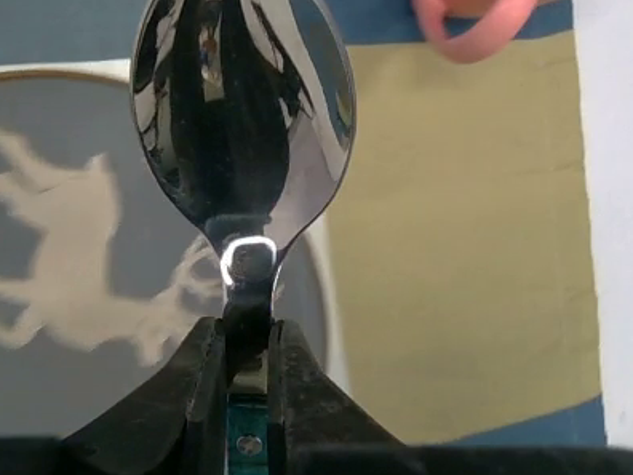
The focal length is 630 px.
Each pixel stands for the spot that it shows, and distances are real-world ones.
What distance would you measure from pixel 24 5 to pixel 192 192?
0.169 metres

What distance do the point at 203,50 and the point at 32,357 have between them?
176 millimetres

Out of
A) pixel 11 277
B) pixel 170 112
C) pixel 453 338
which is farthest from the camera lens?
pixel 453 338

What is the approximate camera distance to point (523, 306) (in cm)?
33.0

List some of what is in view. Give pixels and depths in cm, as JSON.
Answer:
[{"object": "spoon bowl", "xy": [245, 109], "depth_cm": 11.1}]

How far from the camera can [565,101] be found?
0.338 meters

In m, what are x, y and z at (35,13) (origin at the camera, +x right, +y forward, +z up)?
(-0.109, 0.238, 0.087)

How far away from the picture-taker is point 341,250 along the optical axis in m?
0.289

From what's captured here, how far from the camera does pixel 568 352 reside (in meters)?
0.342

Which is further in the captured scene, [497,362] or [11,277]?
[497,362]

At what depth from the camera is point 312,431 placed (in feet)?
0.266

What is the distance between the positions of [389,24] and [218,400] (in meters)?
0.243

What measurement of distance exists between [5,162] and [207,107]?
0.151 metres

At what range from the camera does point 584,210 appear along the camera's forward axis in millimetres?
345

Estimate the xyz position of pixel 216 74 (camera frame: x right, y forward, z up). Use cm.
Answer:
(-1.7, 10.8, 2.8)

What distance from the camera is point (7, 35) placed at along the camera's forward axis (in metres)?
0.234

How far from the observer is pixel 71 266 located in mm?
240

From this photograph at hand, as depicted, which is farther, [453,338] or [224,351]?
[453,338]
